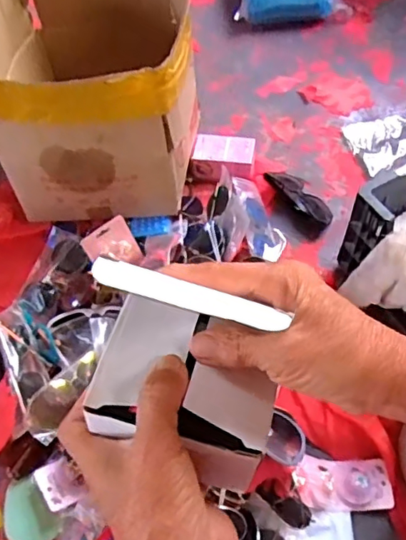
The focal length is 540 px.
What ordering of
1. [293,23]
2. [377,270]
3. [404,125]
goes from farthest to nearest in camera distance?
1. [293,23]
2. [404,125]
3. [377,270]

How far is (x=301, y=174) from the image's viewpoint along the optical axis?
0.978 meters

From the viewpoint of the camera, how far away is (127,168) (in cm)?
83.3

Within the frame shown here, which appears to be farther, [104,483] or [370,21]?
[370,21]

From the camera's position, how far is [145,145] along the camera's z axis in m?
0.803

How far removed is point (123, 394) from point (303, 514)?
1.363 feet

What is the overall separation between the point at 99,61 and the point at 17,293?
0.477 meters

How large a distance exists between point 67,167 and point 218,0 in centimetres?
67.5

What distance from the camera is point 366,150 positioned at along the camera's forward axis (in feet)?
3.261

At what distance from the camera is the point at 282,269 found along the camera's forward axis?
0.279 meters

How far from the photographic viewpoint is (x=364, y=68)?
1125mm

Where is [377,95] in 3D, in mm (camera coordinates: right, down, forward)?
(352, -350, 1086)

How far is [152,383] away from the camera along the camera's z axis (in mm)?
264

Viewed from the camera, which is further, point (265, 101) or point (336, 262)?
point (265, 101)

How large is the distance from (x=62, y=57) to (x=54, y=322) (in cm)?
56.0

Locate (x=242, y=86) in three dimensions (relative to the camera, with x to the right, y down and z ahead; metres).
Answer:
(0.080, -0.370, 1.110)

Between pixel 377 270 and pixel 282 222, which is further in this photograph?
pixel 282 222

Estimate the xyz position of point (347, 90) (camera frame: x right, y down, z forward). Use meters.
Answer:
(0.290, -0.359, 1.089)

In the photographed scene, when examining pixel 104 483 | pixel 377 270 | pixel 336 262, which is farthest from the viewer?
pixel 336 262

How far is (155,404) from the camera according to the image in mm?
259

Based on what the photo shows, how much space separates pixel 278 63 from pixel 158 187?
17.56 inches

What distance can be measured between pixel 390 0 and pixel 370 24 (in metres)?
0.092

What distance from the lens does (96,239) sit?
0.815 metres
